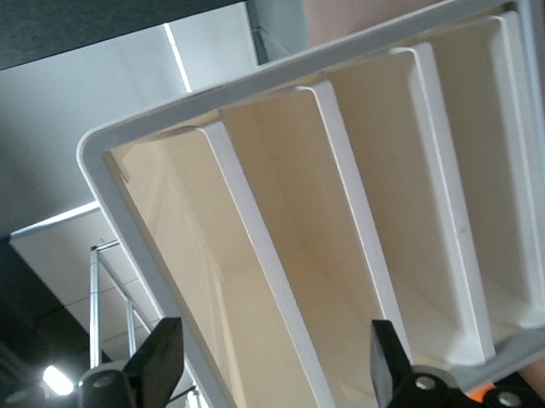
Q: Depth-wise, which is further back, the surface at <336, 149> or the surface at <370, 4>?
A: I think the surface at <370, 4>.
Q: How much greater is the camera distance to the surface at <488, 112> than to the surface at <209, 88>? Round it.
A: Approximately 8 cm.
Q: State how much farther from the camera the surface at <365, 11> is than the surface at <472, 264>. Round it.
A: 19 cm more distance.
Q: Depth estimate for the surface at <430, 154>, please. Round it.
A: 28 cm from the camera.
